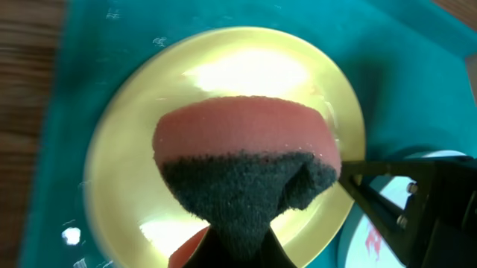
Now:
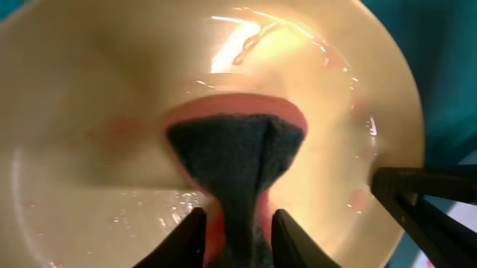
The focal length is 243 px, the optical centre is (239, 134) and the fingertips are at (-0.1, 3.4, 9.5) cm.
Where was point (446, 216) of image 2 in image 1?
[379, 194]
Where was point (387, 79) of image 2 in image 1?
[343, 106]
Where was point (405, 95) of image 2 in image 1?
[355, 116]
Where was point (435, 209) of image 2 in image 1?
[372, 190]
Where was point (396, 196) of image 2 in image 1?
[349, 178]
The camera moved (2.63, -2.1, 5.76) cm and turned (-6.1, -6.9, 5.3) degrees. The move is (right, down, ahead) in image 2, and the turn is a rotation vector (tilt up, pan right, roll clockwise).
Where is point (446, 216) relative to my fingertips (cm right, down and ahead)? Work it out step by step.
Same point in image 1: (379, 194)
Lens distortion: small
Corrected for the turn = (379, 194) rotated by (6.1, 6.9, -5.3) degrees = (422, 156)
Parallax in y = 156 - 216 = -60 px
Pixels from centre = 156 - 134 = 22 px
Depth = (focal length * move down - pixels from centre * move ahead) / parallax = (243 * (-2.1) - 22 * 5.76) / (-60) = (-510.3 - 126.72) / (-60) = -637.02 / (-60) = 10.6 cm
Right of the camera ≈ 9.2 cm
Down from the camera ≈ 3.6 cm
Offset = (right, down, depth) - fingertips = (9.2, 3.6, 10.6) - (-0.1, 3.4, 9.5) = (9.3, 0.2, 1.1) cm
Between the fingers? no
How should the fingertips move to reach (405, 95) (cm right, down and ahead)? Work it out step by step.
Same point in image 1: (355, 116)
Lens distortion: small, but the point shifts too little to triangulate reliably
Depth by eye ≈ 11.6 cm
Right of the camera = (x - centre x) * depth / focal length = (405 - 239) * 11.6 / 243 = 7.9 cm
Down from the camera = (y - centre y) * depth / focal length = (95 - 134) * 11.6 / 243 = -1.9 cm
Offset = (right, down, depth) - fingertips = (7.9, -1.9, 11.6) - (-0.1, 3.4, 9.5) = (8.0, -5.3, 2.1) cm
Between the fingers? no
